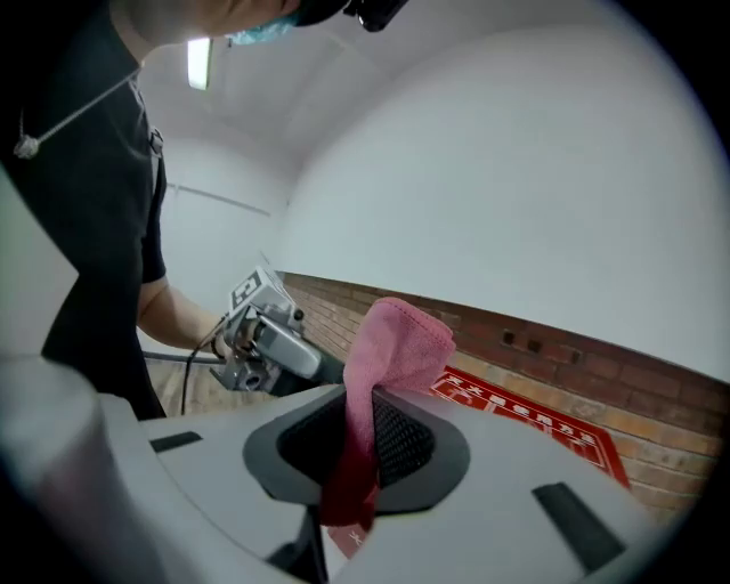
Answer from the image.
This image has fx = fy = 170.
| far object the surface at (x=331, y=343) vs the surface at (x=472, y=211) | The surface at (x=331, y=343). |
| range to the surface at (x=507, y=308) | 31.8 cm. |
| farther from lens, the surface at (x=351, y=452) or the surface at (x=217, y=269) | The surface at (x=217, y=269). |
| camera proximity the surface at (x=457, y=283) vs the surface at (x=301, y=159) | The surface at (x=457, y=283). |
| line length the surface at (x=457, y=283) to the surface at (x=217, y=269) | 251.8 cm. |
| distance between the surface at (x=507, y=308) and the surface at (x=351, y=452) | 41.1 cm. |
